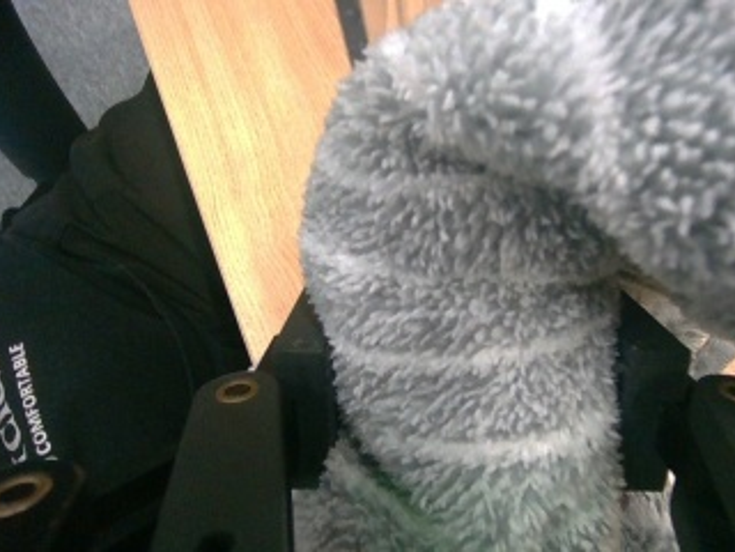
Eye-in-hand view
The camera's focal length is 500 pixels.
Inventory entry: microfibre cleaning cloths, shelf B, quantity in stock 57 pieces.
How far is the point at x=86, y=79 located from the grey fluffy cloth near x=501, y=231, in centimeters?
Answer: approximately 127.6 centimeters
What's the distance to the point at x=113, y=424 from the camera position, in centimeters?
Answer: approximately 22.0 centimeters
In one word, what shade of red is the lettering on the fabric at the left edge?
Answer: White
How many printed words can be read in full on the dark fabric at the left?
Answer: One word can be read in full.
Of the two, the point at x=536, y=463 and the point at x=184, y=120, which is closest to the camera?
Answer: the point at x=536, y=463
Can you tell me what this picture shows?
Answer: A fluffy grey cloth is held in a black gripper beside a wooden surface, with dark clothing on the left.
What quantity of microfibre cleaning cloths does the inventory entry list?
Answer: The entry lists 57 pieces in stock.
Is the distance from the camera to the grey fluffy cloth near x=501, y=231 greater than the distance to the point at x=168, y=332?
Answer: no
